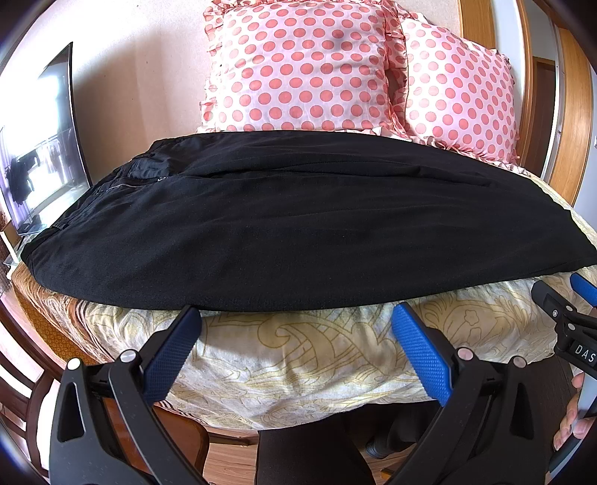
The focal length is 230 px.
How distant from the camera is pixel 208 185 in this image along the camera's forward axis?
225mm

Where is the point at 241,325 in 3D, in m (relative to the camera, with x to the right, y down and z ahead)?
(-0.029, 0.041, 0.110)

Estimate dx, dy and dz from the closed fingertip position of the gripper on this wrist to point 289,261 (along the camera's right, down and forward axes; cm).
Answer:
(-0.5, -2.4, 1.1)

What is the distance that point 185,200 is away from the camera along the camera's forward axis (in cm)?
20.5

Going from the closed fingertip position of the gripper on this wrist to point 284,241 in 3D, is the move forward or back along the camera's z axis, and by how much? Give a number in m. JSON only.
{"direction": "forward", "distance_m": 0.027}

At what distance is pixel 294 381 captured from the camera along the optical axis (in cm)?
10.0

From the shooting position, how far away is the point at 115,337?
10.7 cm

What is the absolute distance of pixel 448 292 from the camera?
12.0 cm

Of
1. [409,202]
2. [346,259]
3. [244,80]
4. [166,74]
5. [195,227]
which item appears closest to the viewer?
[346,259]

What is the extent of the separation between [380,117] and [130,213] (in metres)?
0.510

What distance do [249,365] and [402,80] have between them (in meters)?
0.678

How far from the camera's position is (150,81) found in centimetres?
47.2

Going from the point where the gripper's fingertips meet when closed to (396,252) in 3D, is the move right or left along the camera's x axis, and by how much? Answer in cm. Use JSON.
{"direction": "right", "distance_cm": 6.8}

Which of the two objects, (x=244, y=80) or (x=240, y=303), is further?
(x=244, y=80)

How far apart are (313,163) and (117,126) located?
2.594 ft

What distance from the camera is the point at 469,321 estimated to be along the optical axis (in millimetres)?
103

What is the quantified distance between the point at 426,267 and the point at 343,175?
5.93 inches

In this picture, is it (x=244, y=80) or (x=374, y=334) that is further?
(x=244, y=80)

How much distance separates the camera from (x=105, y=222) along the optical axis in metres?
0.183

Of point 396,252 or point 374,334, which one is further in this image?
point 396,252

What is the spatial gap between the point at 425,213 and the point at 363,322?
132 millimetres

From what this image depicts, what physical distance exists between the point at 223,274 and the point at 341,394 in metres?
0.097

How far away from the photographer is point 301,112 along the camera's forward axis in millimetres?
439

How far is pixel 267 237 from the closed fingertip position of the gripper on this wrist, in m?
0.054

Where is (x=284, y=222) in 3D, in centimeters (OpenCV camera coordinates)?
(-1.0, -1.7, 17.5)

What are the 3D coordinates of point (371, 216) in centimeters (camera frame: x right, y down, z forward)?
(6.1, -2.3, 18.1)

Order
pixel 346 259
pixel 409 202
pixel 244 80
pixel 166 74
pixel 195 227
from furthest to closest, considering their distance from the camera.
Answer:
pixel 166 74 → pixel 244 80 → pixel 409 202 → pixel 195 227 → pixel 346 259
